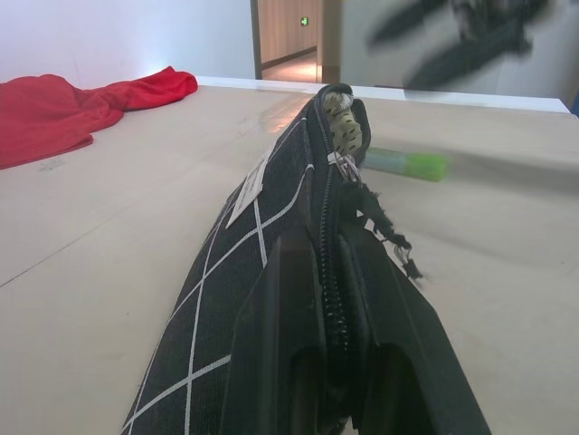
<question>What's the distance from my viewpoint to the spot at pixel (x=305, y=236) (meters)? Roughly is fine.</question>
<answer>0.08 m</answer>
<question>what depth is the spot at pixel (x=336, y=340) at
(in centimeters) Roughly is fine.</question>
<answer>6 cm</answer>
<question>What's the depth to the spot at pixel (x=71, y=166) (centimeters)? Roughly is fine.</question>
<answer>40 cm</answer>
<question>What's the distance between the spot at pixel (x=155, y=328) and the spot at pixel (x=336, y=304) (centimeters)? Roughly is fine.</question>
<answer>15 cm</answer>
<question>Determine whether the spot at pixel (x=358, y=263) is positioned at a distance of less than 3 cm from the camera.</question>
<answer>No</answer>
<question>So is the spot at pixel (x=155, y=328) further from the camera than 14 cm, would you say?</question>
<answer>Yes</answer>
